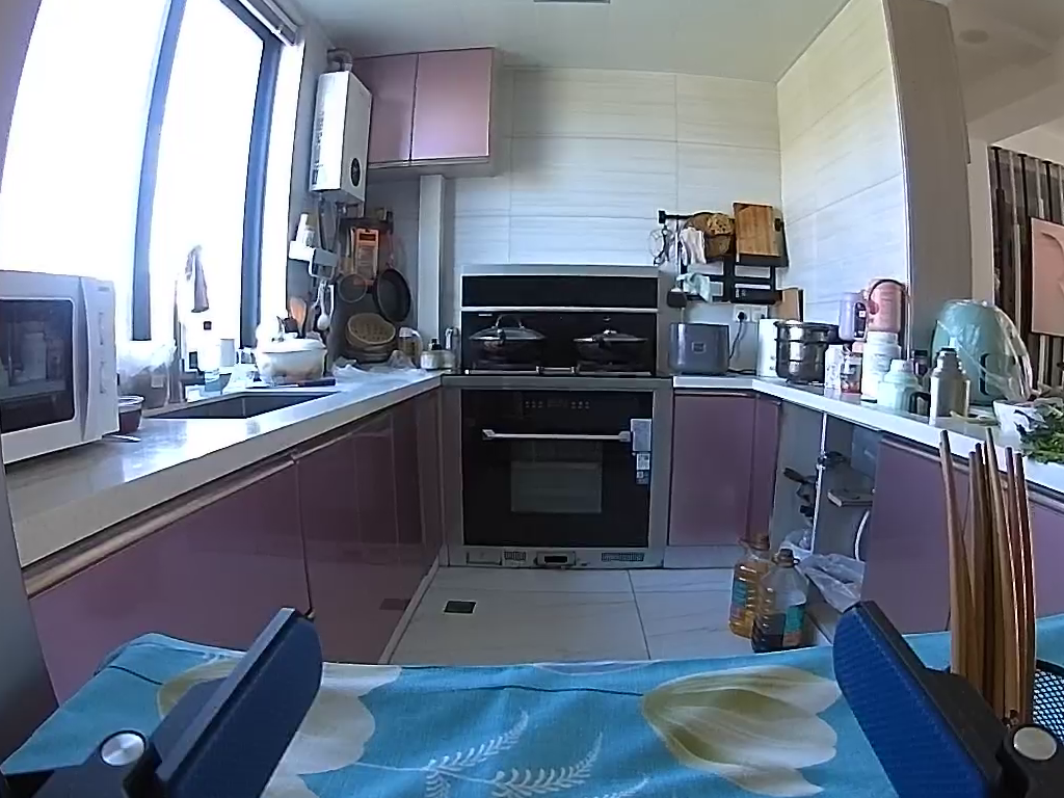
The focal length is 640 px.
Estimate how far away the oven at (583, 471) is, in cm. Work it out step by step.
Actual span ≈ 84.8 cm
Edge pixels: (446, 469), (669, 473)
Span in the image = √((669 − 446)² + (473 − 469)²) = 223 px
Depth = focal length × actual span / span in the image = 640 × 84.8 / 223 = 243.4 cm
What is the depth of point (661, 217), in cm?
282.2
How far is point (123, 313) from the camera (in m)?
1.35
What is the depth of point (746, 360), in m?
2.82
